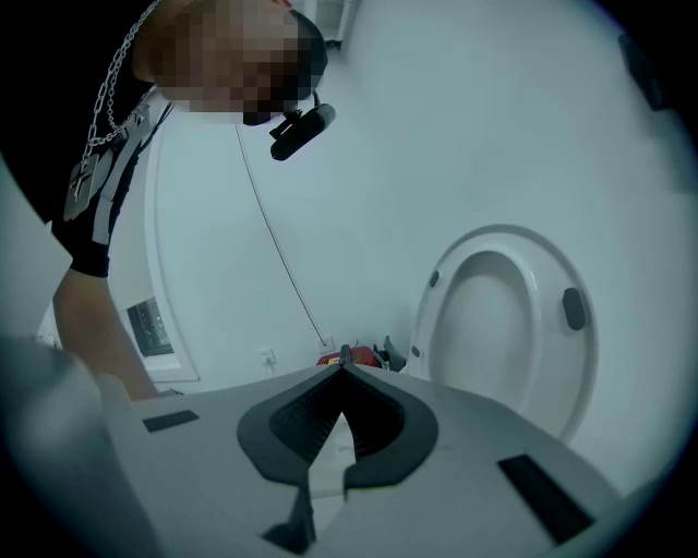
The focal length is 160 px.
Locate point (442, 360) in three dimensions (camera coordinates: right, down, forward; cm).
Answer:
(20.4, 17.2, 30.8)

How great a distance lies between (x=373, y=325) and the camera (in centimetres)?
88.4

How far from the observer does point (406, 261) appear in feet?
2.910

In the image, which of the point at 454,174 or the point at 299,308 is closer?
the point at 454,174

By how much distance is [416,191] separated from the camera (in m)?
0.743

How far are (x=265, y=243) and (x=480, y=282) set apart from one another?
0.823 meters

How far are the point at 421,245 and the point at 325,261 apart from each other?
19.26 inches

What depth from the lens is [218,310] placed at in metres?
0.716

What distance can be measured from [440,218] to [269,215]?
77.7 cm

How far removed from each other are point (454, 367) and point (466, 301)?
5.44 inches

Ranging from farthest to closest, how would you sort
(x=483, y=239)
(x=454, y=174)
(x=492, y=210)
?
(x=454, y=174) → (x=492, y=210) → (x=483, y=239)

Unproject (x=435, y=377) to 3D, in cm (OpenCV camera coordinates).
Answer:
(19.3, 21.3, 30.7)

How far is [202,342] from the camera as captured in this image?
70.4cm

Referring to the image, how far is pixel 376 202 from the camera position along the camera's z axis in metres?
0.823

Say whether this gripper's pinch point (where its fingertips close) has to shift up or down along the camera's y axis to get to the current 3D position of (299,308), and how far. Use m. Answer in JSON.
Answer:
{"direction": "down", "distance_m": 0.087}

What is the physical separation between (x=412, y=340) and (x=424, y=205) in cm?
59.6

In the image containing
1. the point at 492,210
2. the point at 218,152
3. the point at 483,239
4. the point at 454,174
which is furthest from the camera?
the point at 218,152

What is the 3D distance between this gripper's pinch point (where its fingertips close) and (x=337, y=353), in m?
0.696

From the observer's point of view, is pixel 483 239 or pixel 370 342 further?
pixel 370 342

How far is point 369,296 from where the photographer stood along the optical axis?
865 millimetres

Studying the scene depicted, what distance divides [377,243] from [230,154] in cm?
95.1

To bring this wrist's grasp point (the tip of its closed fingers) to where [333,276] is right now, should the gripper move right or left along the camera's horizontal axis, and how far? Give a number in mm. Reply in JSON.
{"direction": "left", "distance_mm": 66}

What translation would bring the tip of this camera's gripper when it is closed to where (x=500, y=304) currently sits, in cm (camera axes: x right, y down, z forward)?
(24.3, -1.6, 9.4)

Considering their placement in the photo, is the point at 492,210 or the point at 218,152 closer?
the point at 492,210

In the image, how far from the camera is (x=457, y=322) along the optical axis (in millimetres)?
289

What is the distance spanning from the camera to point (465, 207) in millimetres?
485

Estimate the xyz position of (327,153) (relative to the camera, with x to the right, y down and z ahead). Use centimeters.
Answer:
(-10.7, -68.4, 74.7)
